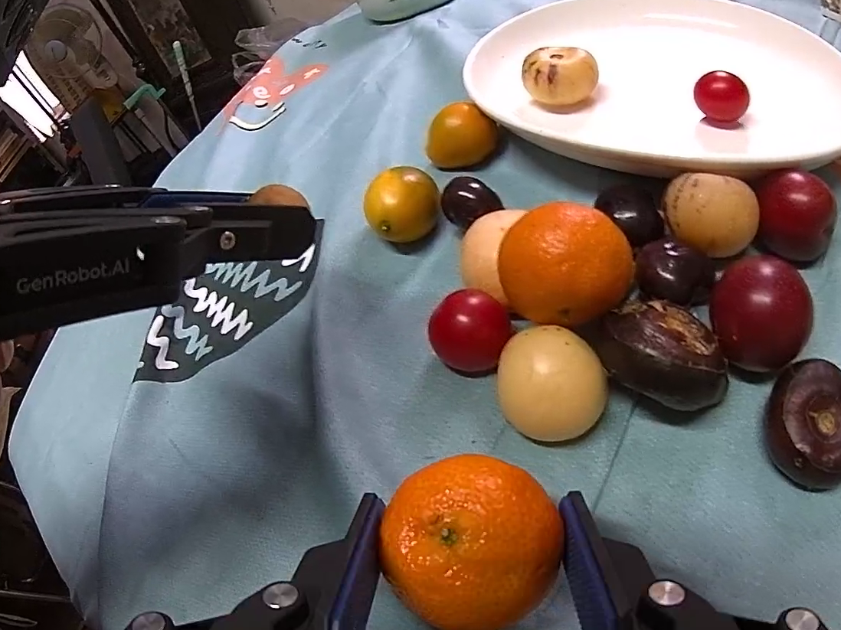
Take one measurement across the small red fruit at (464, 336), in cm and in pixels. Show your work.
Actual span ~ 3.1 cm
Edge pixels: (450, 367), (486, 293)
Span in the image = sqrt((486 - 450)**2 + (367 - 293)**2) = 82 px
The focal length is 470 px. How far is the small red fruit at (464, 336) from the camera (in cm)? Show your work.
Distance = focal length * actual span / span in the image = 470 * 3.1 / 82 = 17.8 cm
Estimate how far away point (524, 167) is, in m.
0.236
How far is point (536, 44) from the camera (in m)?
0.275
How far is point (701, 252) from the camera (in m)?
0.164
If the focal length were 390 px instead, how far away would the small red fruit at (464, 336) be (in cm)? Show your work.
Distance = focal length * actual span / span in the image = 390 * 3.1 / 82 = 14.7 cm
